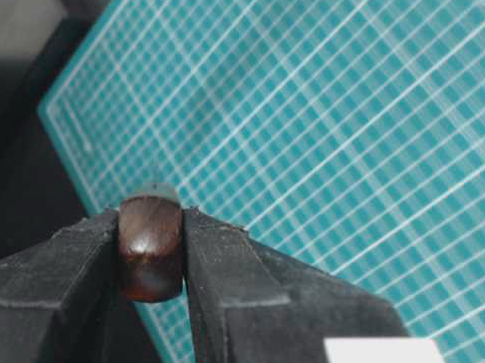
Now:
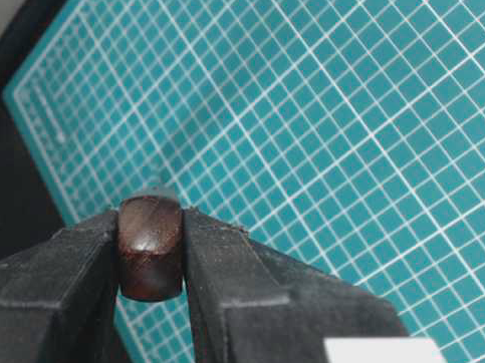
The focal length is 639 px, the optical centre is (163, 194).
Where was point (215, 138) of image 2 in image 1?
[217, 147]
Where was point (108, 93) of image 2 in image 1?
[127, 109]
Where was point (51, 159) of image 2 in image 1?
[80, 167]
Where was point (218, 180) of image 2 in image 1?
[222, 182]
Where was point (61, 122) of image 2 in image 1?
[88, 134]
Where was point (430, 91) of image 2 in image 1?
[388, 106]
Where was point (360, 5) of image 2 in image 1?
[332, 35]
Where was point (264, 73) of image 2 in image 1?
[256, 92]
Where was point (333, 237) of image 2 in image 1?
[315, 229]
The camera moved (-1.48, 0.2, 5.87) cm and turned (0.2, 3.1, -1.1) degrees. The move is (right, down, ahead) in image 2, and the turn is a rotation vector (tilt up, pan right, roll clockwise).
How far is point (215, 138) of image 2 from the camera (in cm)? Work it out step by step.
Match in image 1: (217, 147)
Lens distortion: small
With the camera's turn undone = (217, 147) rotated by (-0.2, -3.1, 1.1) degrees = (183, 150)
Parallax in x = 183 - 215 = -32 px
Pixels from centre = 183 - 163 = 20 px
Depth = (focal length · move right - pixels from centre · move ahead) / parallax = (639 · (-1.48) - 20 · 5.87) / (-32) = (-945.72 - 117.4) / (-32) = -1063.12 / (-32) = 33.2 cm
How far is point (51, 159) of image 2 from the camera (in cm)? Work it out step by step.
Match in image 1: (80, 167)
Lens distortion: small
With the camera's turn undone = (80, 167) rotated by (-0.2, -3.1, 1.1) degrees = (45, 167)
Parallax in y = 167 - 159 = 8 px, too small to triangulate
Depth by eye ≈ 41.1 cm
